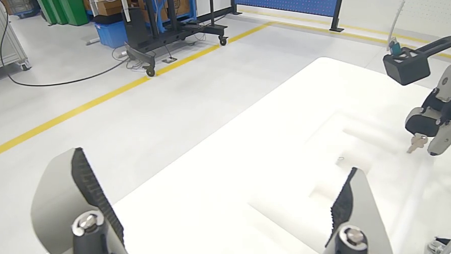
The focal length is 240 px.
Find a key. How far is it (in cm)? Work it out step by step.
Position in the image: (418, 141)
Endpoints: (407, 152), (424, 135)
Size in the image = sqrt((424 - 407)**2 + (152 - 135)**2) = 24 px
True size ~ 3.8 cm
Depth = focal length * true size / size in the image = 240 * 3.8 / 24 = 38.0 cm
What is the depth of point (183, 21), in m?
2.939
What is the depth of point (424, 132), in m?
0.373
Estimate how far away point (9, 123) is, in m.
1.674
